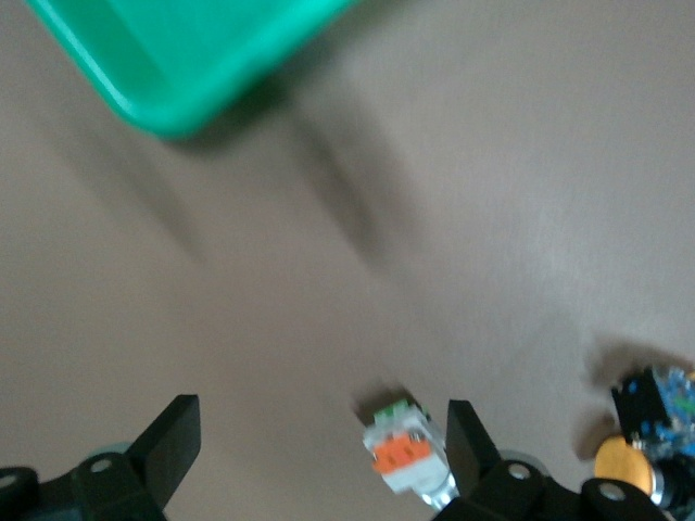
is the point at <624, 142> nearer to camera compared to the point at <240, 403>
Yes
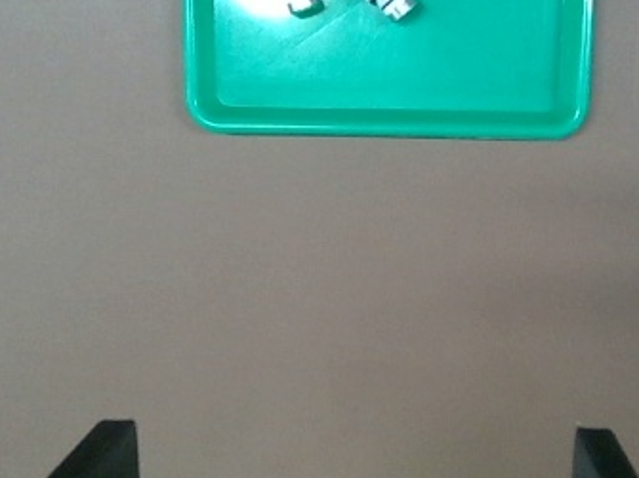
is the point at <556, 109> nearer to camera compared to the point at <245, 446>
Yes
